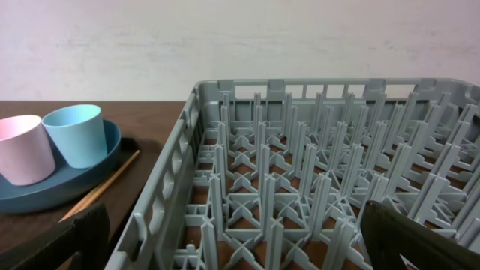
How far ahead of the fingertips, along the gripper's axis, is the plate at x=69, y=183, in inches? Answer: 6.6 in
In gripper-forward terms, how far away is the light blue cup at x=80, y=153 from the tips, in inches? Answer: 9.5 in
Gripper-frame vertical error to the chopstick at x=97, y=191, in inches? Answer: 5.4 in down
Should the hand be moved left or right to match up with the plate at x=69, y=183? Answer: Left
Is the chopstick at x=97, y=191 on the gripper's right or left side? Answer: Left
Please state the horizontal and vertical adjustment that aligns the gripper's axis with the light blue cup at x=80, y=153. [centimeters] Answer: 23.5 cm left, 10.4 cm down
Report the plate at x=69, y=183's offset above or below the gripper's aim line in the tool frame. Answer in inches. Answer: 4.1 in down
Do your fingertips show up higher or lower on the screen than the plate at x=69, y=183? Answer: Lower
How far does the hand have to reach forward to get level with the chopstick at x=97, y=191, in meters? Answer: 0.195 m
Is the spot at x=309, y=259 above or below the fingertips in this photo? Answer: Below
